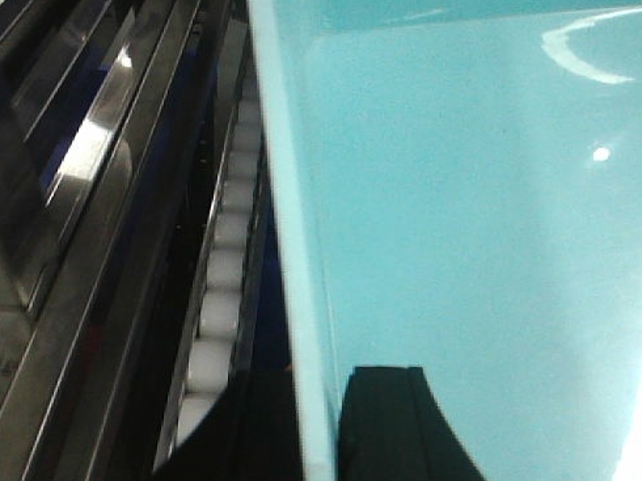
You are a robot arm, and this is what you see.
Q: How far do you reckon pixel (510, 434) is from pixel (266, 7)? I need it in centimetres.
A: 12.6 centimetres
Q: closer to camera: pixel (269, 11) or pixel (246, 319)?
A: pixel (269, 11)
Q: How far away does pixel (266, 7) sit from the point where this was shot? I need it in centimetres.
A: 12.4 centimetres
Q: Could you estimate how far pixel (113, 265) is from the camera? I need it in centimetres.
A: 38.8 centimetres
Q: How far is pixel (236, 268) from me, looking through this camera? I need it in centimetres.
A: 45.0 centimetres
